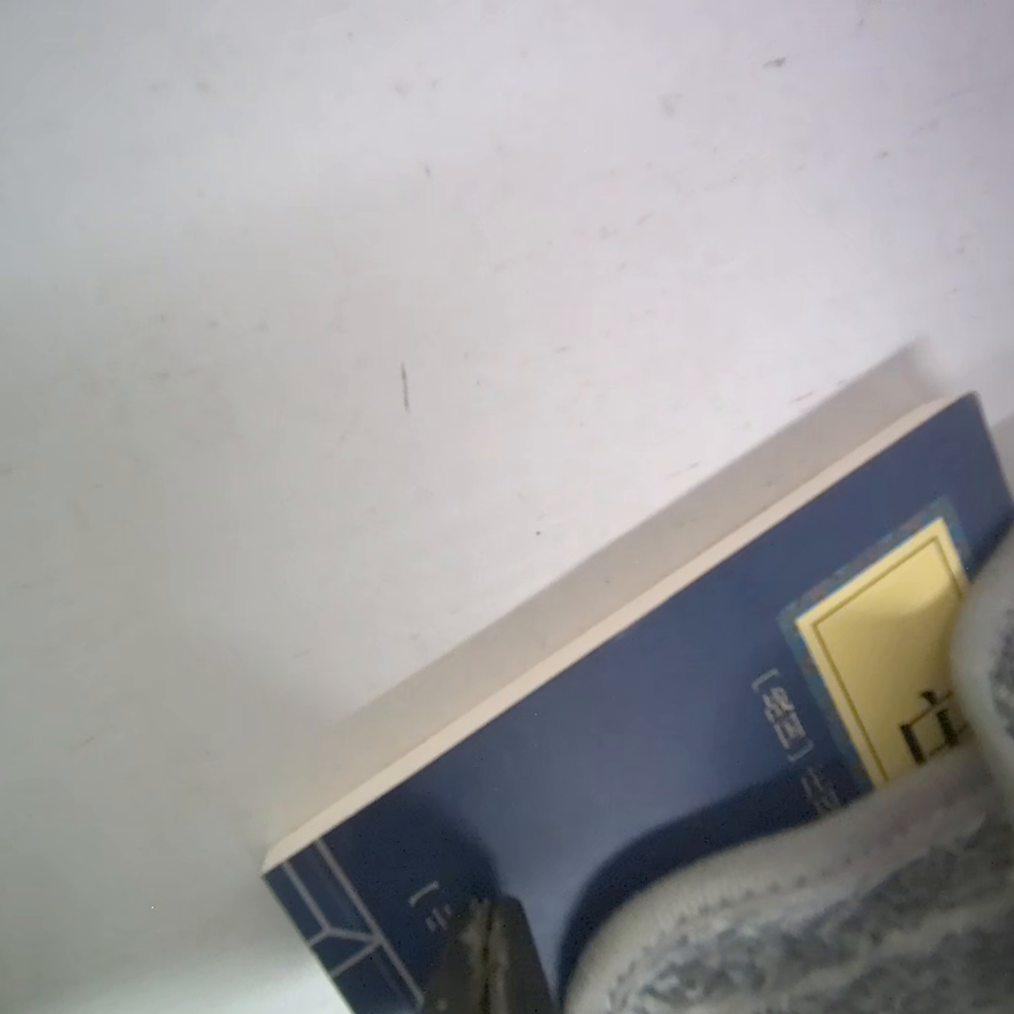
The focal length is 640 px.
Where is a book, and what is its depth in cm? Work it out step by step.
Location: (741, 699)
Opposite edges: (318, 960), (1011, 521)
Size in pixels = √((1011 - 318)² + (960 - 521)²) = 820 px
Actual size ≈ 12.5 cm
Distance = focal length × actual size / size in pixels = 640 × 12.5 / 820 = 9.8 cm
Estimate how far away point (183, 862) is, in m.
0.09
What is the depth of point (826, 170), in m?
0.10
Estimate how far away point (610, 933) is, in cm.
9.8
